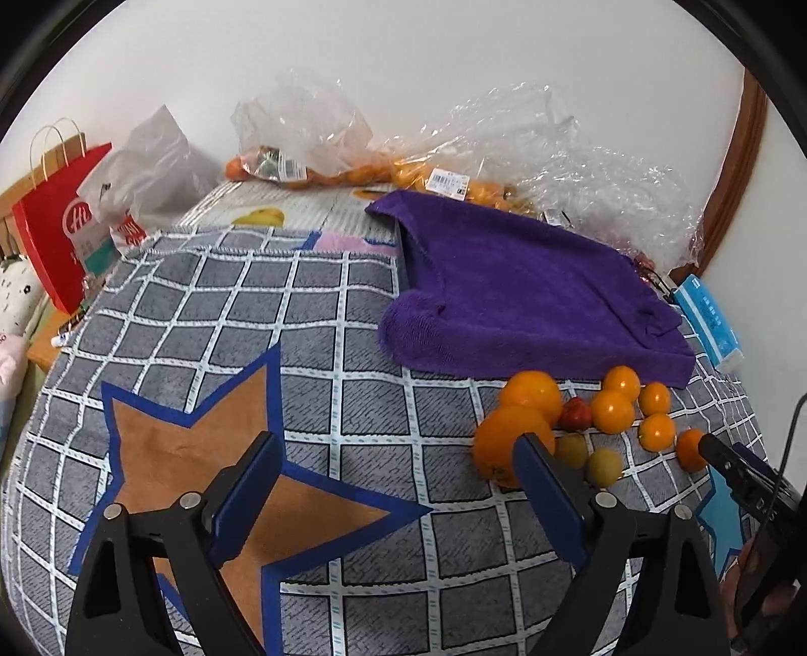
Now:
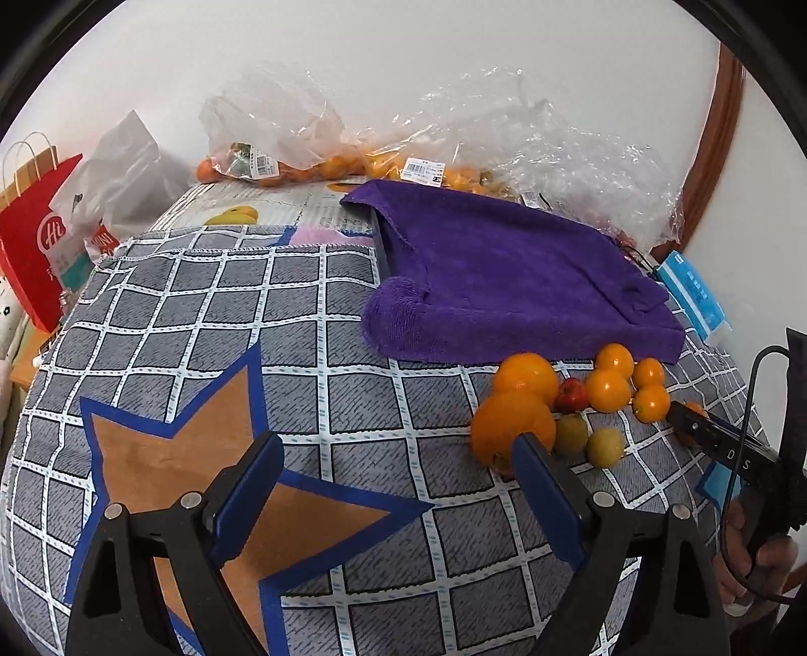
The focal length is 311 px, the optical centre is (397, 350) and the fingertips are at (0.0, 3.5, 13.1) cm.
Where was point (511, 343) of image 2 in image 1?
[527, 360]
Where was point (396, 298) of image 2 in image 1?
[412, 311]
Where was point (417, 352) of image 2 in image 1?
[429, 363]
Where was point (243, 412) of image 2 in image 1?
[260, 409]
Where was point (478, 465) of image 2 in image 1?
[478, 474]
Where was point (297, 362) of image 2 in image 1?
[314, 364]
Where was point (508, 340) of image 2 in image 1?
[524, 357]
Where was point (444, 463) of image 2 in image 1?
[446, 470]
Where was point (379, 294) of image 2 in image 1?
[396, 306]
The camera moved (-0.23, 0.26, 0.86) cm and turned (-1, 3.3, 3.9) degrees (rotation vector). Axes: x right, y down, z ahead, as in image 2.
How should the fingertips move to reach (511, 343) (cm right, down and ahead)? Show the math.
In image 1: (527, 360)
Lens distortion: too large to triangulate
Depth by eye ≈ 18.3 cm
Right of the camera ≈ 7.0 cm
Down from the camera ≈ -0.5 cm
Offset = (right, down, depth) - fingertips = (7.0, -0.5, 18.3) - (0.0, 3.5, 13.1) = (7.0, -4.0, 5.2) cm
Is that point where the fingertips would close? no
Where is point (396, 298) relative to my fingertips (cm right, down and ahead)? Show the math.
In image 1: (412, 311)
Lens distortion: small
Corrected for the turn = (412, 311) rotated by (1, -3.3, -3.9) degrees = (391, 305)
Parallax in y = 305 - 298 = 7 px, too small to triangulate
Depth by eye ≈ 16.4 cm
Right of the camera = (x - centre x) * depth / focal length = (396 - 397) * 16.4 / 311 = -0.1 cm
Down from the camera = (y - centre y) * depth / focal length = (298 - 350) * 16.4 / 311 = -2.7 cm
Offset = (right, down, depth) - fingertips = (-0.1, -2.7, 16.4) - (0.0, 3.5, 13.1) = (-0.1, -6.2, 3.3) cm
Is that point where the fingertips would close? no
